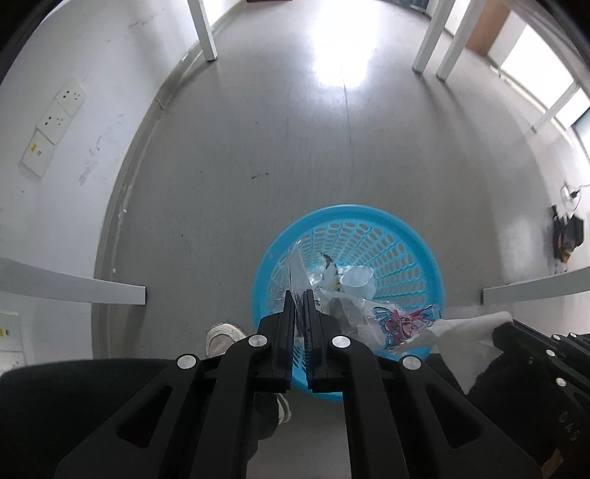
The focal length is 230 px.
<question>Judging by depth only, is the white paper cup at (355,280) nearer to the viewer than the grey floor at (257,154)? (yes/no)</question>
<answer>yes</answer>
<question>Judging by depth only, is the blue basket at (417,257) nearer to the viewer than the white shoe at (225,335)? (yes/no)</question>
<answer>yes</answer>
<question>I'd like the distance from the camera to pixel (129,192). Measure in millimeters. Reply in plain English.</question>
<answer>The distance from the camera to pixel (129,192) is 568 millimeters.</answer>
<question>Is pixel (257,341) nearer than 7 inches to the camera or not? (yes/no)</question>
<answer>yes</answer>
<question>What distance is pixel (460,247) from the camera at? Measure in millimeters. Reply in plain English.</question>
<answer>Pixel (460,247) sits 544 millimeters from the camera.</answer>
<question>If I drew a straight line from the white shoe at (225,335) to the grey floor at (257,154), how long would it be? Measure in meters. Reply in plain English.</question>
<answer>Taking depth into account, the white shoe at (225,335) and the grey floor at (257,154) are 0.481 meters apart.</answer>
